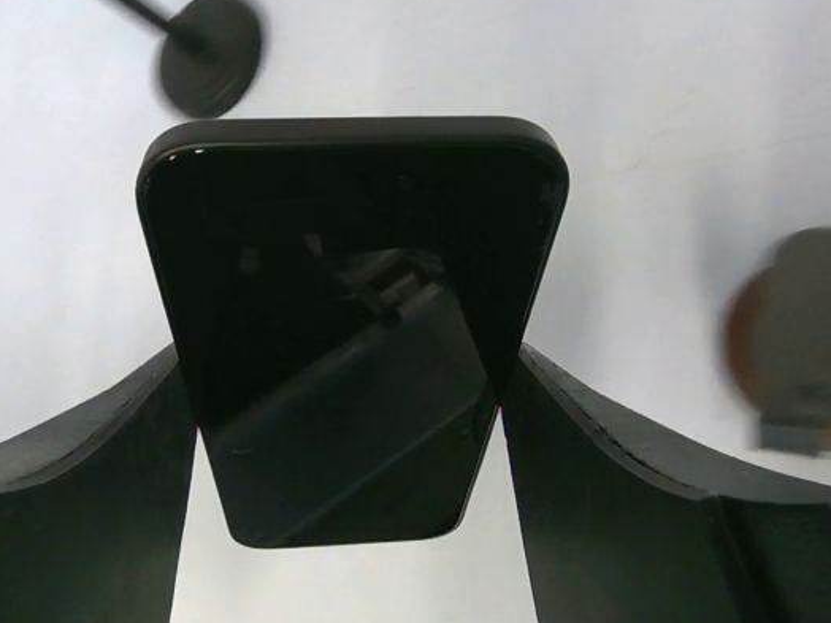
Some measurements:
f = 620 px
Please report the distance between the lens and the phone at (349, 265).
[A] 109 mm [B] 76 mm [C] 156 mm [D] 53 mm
A
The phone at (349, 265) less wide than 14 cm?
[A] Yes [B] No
A
